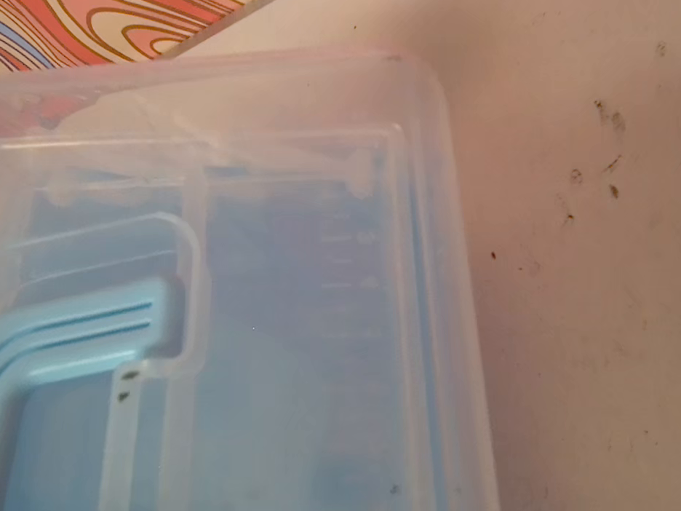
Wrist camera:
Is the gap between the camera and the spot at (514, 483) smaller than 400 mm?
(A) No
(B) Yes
(B)
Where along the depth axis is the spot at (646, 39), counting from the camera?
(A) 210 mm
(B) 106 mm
(A)
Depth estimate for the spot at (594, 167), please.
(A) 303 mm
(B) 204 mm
(B)
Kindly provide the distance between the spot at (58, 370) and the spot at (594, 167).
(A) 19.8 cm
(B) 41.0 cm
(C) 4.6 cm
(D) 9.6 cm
(A)
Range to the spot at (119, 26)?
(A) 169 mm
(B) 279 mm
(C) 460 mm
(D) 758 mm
(C)
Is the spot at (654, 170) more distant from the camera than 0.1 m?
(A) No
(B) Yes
(B)
